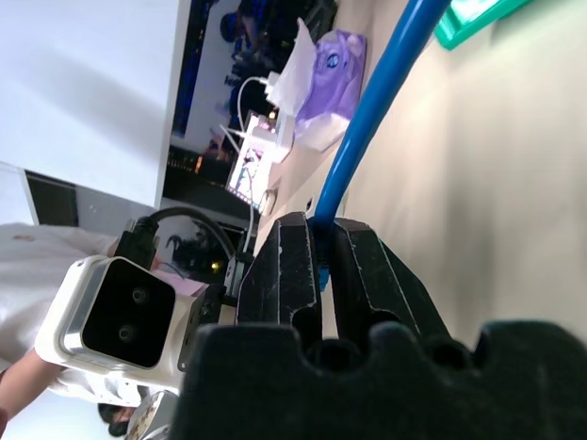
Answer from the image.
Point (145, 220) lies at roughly 23 cm from the camera.
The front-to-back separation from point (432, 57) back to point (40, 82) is 69 cm.
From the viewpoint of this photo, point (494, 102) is 21 cm away.
